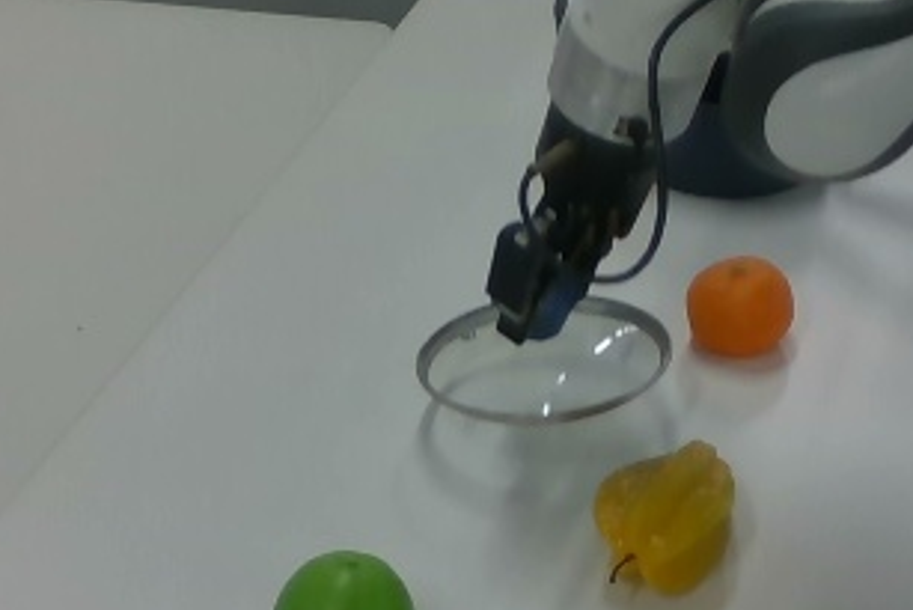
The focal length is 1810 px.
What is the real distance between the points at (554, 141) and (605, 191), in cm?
4.2
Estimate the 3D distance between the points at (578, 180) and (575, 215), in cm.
3.5
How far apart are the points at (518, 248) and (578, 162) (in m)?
0.062
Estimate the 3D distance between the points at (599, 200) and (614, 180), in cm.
1.7
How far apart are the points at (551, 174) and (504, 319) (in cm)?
11.4
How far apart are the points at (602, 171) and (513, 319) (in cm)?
13.0
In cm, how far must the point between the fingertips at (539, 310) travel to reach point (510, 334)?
4.5
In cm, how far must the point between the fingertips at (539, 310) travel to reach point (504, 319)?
4.7
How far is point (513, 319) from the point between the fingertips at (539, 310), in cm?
4.9
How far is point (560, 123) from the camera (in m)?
1.046
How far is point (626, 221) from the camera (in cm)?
116.5
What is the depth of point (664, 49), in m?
0.979
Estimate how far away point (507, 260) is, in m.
1.088
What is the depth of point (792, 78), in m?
0.883
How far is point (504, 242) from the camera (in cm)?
107.7
